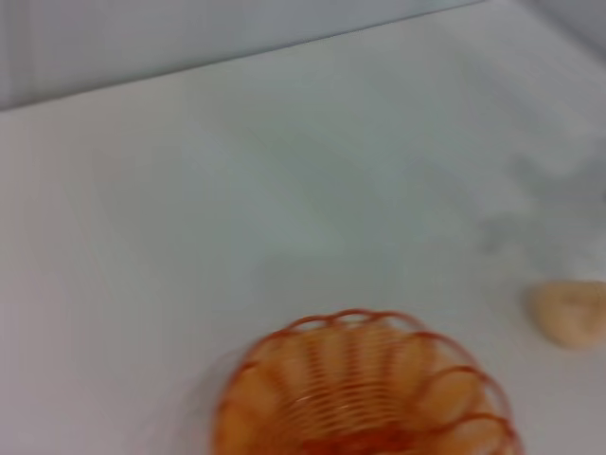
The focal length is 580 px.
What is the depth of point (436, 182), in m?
0.542
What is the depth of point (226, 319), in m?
0.411
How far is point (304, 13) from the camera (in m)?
0.603
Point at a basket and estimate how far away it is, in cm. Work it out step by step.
Pixel: (354, 381)
Opposite edges: (229, 382), (494, 382)
Size in the image = 494 - 229 = 265 px
Physical size ≈ 20.1 cm
Depth = focal length · physical size / size in the image = 580 · 20.1 / 265 = 44.0 cm
